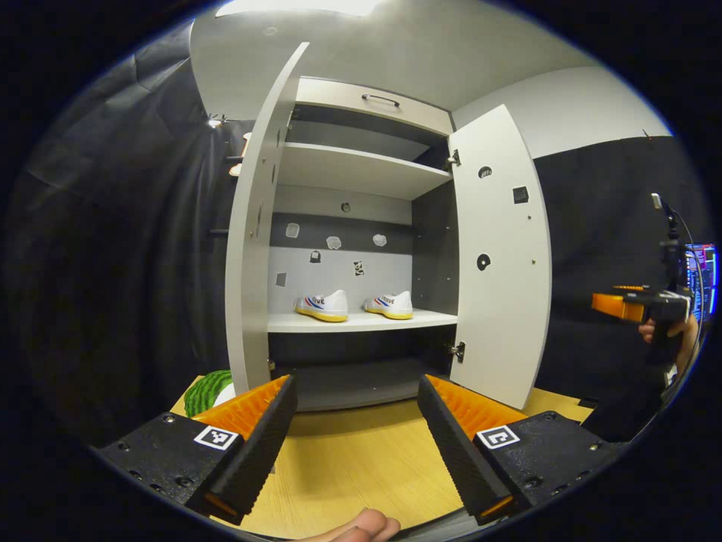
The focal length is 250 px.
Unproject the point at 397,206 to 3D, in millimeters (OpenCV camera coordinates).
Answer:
(124, -246, 777)

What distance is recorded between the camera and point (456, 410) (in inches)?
3.86

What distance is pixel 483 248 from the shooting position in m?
0.523

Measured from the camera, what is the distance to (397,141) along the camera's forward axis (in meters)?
0.692

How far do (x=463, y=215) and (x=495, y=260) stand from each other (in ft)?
0.568

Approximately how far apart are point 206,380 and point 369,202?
2.576ft

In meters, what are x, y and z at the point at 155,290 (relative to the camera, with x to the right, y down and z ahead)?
(-0.730, 0.082, 0.619)

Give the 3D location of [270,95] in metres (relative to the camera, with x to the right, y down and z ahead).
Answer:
(-0.106, -0.236, 0.195)

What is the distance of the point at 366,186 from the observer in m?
0.707

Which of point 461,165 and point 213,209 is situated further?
point 213,209

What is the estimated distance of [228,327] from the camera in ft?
0.598

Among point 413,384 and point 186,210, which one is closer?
point 413,384

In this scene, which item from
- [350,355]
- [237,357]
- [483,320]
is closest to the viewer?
[237,357]

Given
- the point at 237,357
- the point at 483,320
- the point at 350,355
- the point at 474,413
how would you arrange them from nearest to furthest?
the point at 474,413, the point at 237,357, the point at 483,320, the point at 350,355

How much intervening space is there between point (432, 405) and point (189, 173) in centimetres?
113.3

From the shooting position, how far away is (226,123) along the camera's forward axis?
82.0 cm

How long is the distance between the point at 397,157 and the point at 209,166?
801 millimetres

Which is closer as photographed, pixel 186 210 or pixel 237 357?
pixel 237 357

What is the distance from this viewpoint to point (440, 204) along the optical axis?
0.691m

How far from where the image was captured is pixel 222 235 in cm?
84.4

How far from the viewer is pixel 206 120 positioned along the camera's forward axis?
0.729 metres

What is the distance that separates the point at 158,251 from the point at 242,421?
0.883 meters

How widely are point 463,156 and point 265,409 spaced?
0.733 m
